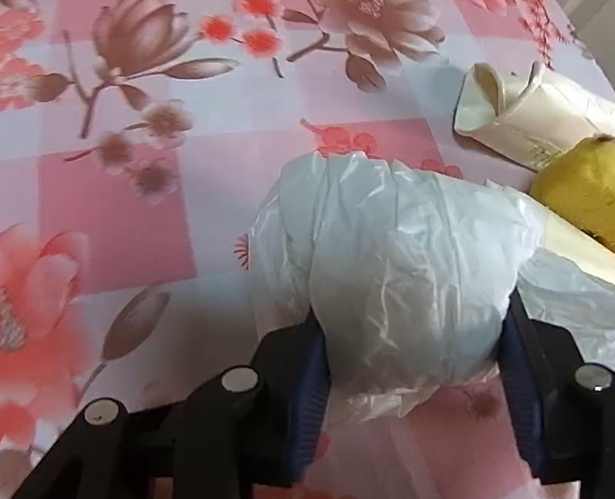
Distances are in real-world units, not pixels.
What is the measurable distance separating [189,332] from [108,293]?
0.031 m

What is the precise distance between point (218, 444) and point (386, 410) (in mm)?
64

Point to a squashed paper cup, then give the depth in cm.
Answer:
(536,121), 18.1 cm

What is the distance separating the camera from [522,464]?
16.2cm

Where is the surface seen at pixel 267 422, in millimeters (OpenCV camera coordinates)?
(-8, 31, 81)

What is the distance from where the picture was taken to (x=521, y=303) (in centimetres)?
10.1

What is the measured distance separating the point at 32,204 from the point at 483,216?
153 mm

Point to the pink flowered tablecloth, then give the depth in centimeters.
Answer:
[34,129], 16.5 centimeters

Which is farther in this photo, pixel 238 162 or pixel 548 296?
pixel 238 162

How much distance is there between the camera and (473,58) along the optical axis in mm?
237

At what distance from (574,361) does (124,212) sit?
14.8 centimetres

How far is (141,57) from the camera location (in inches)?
7.37

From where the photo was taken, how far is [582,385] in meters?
0.071

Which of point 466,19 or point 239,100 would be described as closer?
point 239,100

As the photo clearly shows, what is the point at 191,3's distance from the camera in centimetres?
20.3

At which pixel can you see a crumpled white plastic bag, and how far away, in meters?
(405,268), 0.099 meters

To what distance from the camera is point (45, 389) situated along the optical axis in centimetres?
13.7

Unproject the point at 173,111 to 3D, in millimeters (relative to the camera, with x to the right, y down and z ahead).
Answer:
(-56, -53, 182)

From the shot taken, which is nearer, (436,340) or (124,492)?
(124,492)

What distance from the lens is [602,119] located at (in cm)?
17.9
